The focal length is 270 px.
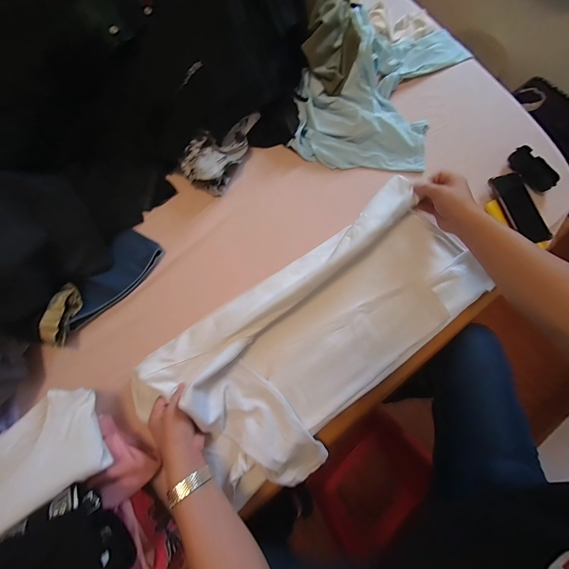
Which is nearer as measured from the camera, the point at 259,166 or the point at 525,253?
the point at 525,253

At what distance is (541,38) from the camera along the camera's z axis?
993mm

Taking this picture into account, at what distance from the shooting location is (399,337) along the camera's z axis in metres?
0.53

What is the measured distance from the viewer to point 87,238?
0.52m

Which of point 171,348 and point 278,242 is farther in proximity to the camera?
point 278,242

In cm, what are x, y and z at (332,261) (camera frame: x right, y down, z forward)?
(8.8, -4.2, 50.1)

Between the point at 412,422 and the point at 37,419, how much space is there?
99.9 cm

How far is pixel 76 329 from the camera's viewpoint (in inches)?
20.93

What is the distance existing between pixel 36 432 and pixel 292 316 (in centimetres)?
43.3

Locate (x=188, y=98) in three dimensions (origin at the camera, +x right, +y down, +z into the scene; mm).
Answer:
(-183, -355, 518)

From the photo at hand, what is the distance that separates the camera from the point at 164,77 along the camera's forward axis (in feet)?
1.62

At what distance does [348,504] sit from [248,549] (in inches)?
20.61

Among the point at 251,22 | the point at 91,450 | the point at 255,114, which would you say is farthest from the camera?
the point at 255,114

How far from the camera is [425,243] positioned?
564 millimetres

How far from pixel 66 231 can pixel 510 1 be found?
5.235 feet

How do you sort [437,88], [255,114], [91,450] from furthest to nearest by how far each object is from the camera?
1. [437,88]
2. [255,114]
3. [91,450]

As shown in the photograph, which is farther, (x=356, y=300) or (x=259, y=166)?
(x=259, y=166)

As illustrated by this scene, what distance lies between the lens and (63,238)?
49.8cm

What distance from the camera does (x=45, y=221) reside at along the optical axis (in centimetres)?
47.5

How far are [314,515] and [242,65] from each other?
4.009ft

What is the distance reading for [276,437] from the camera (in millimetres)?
474

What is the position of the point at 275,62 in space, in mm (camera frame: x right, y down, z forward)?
(-18, -429, 525)

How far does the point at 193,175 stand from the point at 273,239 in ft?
0.69
